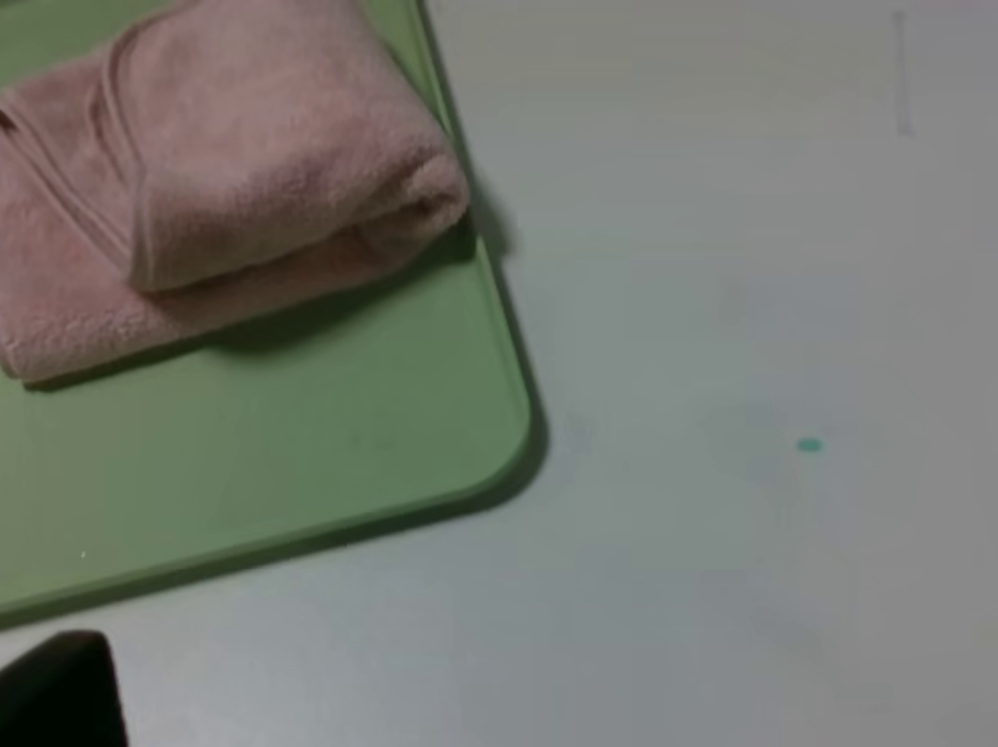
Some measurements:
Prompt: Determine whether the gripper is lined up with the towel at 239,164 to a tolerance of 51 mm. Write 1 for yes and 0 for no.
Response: 0

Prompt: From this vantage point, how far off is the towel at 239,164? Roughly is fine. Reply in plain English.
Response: Looks like 404 mm.

